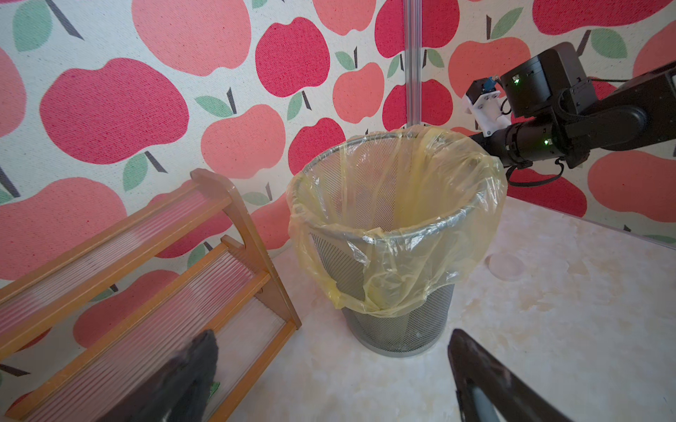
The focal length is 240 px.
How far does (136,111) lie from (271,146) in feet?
0.806

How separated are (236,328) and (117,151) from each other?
36.4 centimetres

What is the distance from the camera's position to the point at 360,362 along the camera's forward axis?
38.3 centimetres

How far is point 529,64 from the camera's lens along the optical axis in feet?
0.875

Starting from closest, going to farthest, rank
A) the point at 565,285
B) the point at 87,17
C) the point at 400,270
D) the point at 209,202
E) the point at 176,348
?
the point at 400,270
the point at 209,202
the point at 176,348
the point at 87,17
the point at 565,285

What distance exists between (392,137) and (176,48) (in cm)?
39.2

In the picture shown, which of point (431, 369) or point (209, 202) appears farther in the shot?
point (431, 369)

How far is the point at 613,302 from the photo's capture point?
371 mm

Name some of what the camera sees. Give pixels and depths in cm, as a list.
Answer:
- wooden rack (233, 204): 28.6 cm
- yellow plastic liner (398, 204): 42.9 cm

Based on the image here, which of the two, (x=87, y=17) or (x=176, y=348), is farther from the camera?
(x=87, y=17)

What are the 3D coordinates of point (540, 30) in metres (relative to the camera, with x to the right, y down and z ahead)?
(0.418, -0.335, 0.477)

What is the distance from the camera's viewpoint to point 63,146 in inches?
13.92

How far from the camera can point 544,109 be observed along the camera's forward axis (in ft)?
0.891

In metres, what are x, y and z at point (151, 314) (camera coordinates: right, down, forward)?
(-0.268, 0.149, 0.347)

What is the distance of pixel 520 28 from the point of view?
0.499 metres

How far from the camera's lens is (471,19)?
22.06 inches

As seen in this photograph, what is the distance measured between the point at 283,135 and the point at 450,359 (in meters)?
0.542

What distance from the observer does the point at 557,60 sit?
252 millimetres
